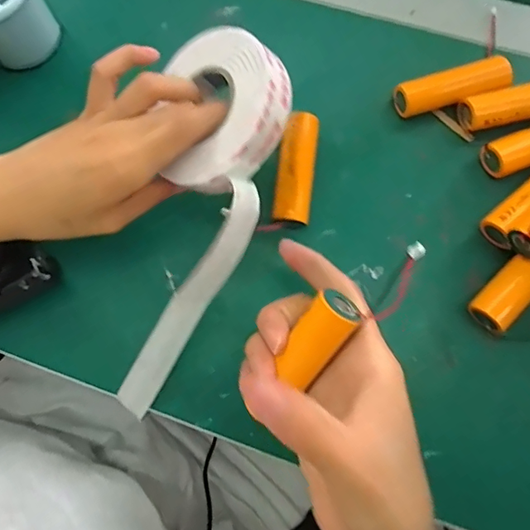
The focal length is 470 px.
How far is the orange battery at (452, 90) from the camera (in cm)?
31.4
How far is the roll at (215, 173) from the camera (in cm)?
25.6
